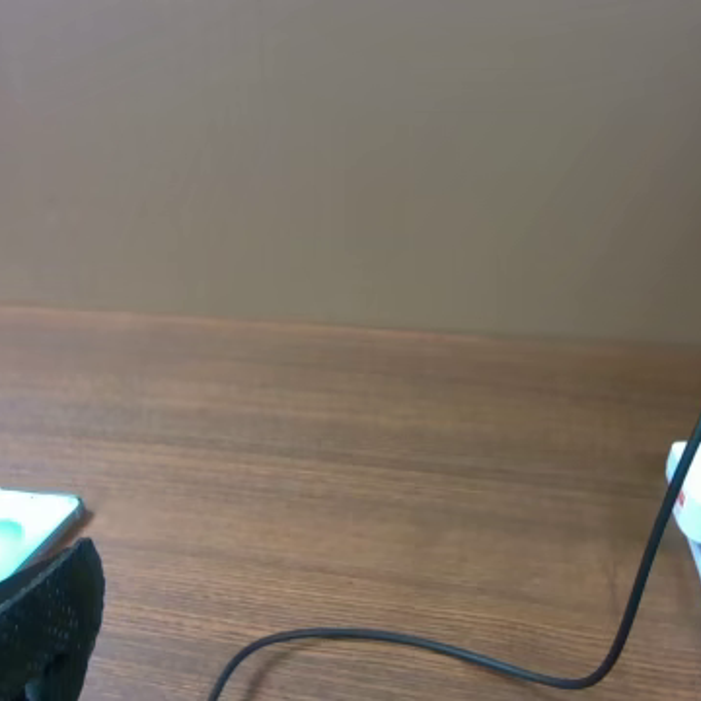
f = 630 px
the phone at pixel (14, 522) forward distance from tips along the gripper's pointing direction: 218mm
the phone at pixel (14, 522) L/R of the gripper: left
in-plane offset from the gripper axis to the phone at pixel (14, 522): left 232mm; down 174mm
